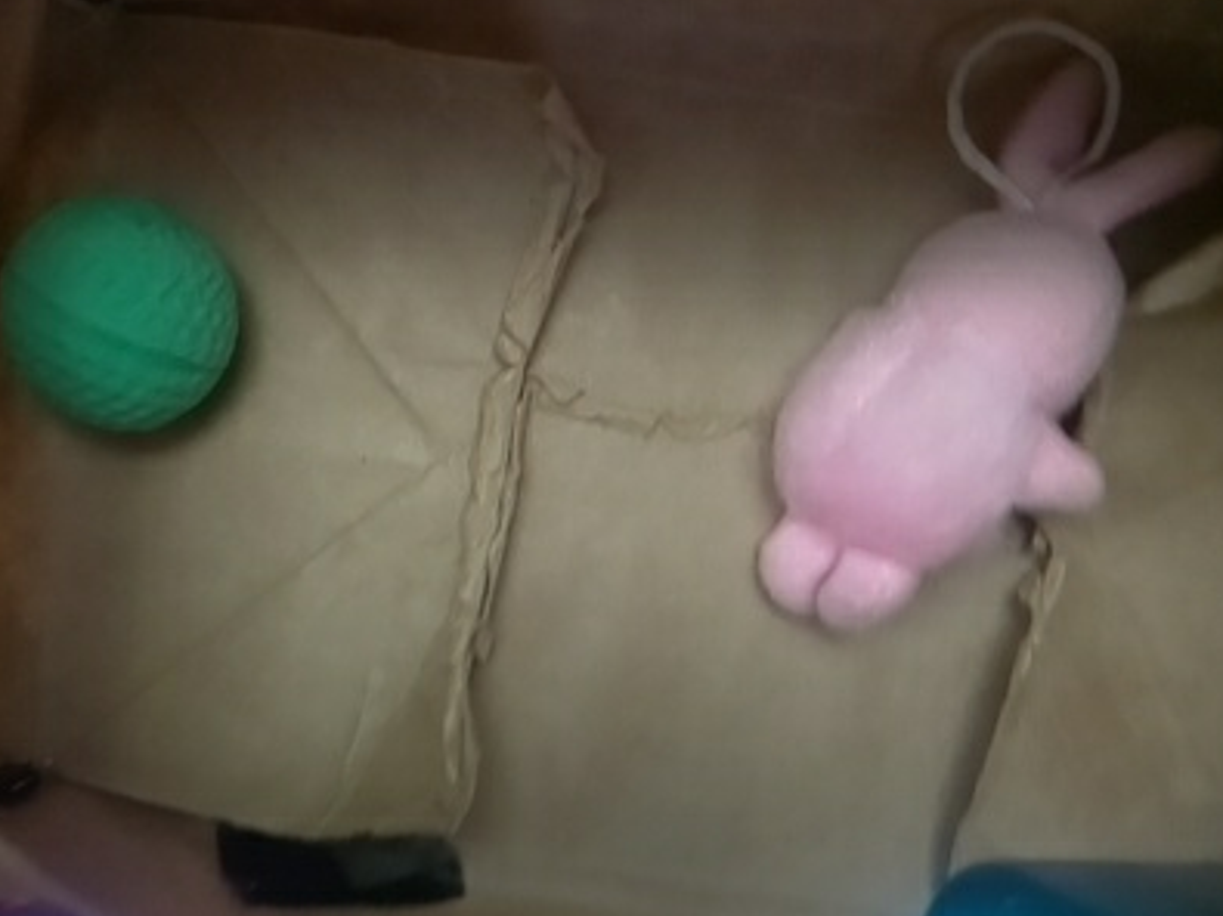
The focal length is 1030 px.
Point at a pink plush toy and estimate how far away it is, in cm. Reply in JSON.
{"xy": [918, 437], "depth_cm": 16.4}
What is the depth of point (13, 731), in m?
0.209
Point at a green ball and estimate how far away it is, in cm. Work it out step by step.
Position in the image: (122, 314)
Edges: (33, 226), (204, 397)
Apparent span = √((204 − 33)² + (397 − 226)²) = 242 px
Real span ≈ 4.0 cm
Distance = focal length × real span / apparent span = 1030 × 4.0 / 242 = 17.0 cm
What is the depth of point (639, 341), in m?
0.200
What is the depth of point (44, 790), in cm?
20.9
